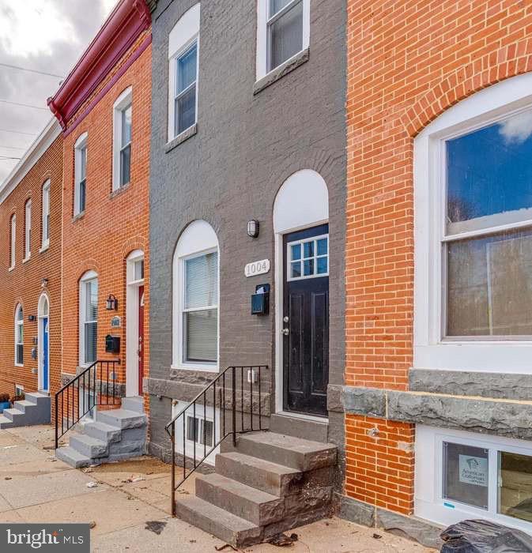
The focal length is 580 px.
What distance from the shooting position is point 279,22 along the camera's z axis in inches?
278

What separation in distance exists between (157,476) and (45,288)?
8.63m

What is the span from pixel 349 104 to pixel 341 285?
177 centimetres

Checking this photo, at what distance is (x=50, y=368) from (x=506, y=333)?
40.3 ft

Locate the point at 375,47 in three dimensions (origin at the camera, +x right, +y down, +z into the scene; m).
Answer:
(1.02, -2.13, 5.39)

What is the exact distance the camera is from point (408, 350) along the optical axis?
16.1 ft

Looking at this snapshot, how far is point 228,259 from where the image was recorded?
7484 millimetres

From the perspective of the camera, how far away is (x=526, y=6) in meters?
4.18

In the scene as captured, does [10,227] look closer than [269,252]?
No

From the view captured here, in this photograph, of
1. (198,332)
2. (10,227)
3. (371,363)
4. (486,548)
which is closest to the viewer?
(486,548)

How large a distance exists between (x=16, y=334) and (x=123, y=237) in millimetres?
9459

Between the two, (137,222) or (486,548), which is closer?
(486,548)

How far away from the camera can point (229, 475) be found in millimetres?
5918

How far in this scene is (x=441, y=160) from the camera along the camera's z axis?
488 cm

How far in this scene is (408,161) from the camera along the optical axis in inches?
197

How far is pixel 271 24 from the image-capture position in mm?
7148

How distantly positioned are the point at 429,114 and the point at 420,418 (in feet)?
8.23

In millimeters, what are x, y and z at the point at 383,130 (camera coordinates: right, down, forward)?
(1068, -1322, 5250)

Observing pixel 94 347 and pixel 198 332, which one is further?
pixel 94 347

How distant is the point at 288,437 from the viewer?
6.05 meters

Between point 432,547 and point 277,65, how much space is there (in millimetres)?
5486

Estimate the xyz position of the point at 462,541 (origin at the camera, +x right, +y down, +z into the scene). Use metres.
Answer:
(1.17, 1.58, 3.44)

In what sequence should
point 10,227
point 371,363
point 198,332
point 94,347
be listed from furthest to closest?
point 10,227, point 94,347, point 198,332, point 371,363
